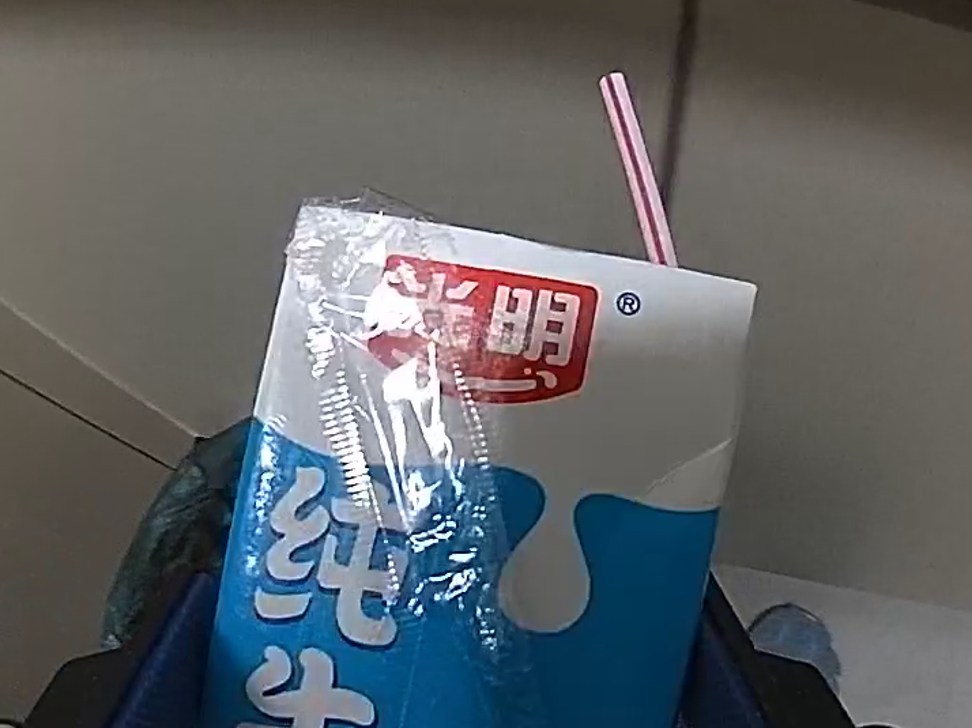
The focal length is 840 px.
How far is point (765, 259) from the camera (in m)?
0.234
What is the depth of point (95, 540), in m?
0.676
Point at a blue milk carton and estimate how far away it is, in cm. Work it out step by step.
Position in the image: (492, 441)
Opposite edges: (225, 563), (688, 651)
Apparent span = √((688 - 225)² + (651 - 563)²) = 471 px
Actual span ≈ 6.0 cm
Depth = focal length · actual span / apparent span = 840 · 6.0 / 471 = 10.7 cm
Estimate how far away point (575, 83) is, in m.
0.187
